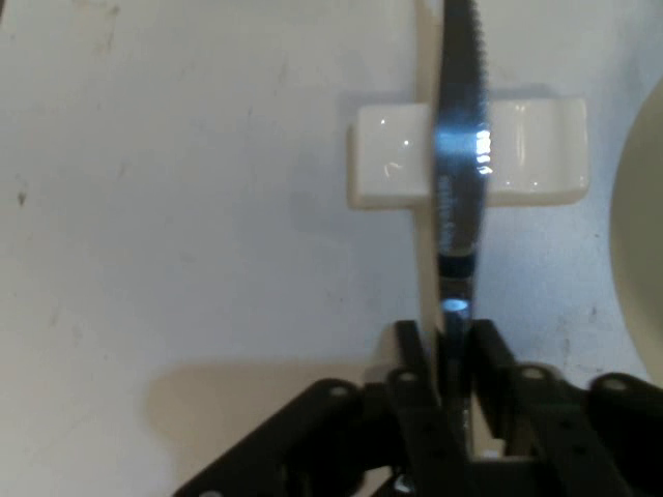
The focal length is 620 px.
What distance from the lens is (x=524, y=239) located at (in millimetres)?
211

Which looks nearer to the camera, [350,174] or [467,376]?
[467,376]

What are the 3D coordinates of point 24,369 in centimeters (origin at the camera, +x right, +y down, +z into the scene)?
(-11.0, 4.3, 22.5)

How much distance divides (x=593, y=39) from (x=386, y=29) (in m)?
0.070

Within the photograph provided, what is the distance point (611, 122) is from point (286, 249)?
0.118 meters

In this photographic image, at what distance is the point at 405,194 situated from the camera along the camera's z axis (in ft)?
0.658

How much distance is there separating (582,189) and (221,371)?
0.132 m

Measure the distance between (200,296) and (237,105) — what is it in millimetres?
71

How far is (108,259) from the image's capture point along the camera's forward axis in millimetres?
227

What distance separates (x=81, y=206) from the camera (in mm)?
230

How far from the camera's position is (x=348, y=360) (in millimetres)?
213

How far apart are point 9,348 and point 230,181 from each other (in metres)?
0.099

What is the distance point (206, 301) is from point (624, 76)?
162mm

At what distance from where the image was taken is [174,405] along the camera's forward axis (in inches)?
8.56

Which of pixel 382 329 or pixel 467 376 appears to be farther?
pixel 382 329

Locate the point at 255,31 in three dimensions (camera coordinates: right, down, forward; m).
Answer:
(-0.028, -0.079, 0.230)

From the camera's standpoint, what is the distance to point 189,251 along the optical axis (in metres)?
0.224

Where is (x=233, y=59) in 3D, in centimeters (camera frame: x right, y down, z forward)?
(-3.6, -6.9, 23.0)

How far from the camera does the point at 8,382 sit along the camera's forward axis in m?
0.225

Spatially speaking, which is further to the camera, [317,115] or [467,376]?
[317,115]

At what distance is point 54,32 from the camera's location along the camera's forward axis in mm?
239
